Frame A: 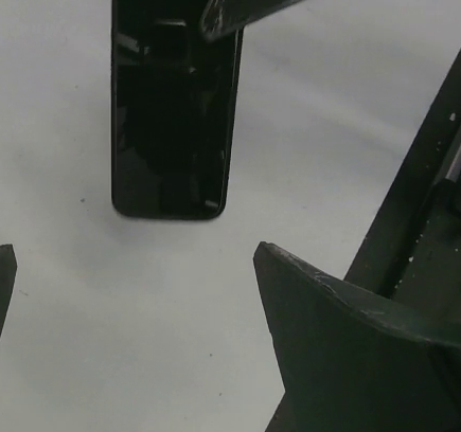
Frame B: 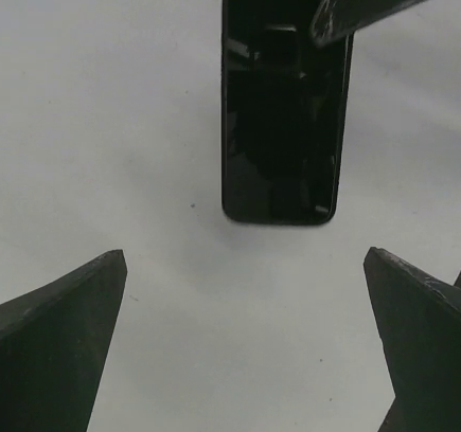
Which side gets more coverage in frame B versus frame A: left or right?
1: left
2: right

1

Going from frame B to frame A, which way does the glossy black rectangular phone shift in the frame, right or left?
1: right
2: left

2

